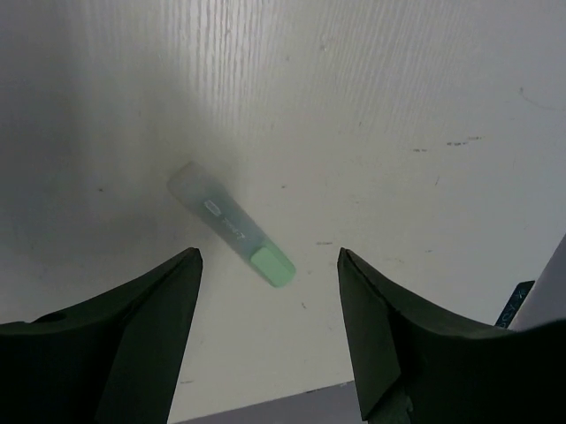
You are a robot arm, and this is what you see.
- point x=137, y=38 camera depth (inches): 6.8
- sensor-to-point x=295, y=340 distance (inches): 12.7
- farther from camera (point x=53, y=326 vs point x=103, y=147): point x=103, y=147
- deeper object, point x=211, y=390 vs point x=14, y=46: point x=211, y=390
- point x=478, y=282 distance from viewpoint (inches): 15.4
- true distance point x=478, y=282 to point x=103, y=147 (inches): 15.5
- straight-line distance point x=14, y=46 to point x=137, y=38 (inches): 2.1
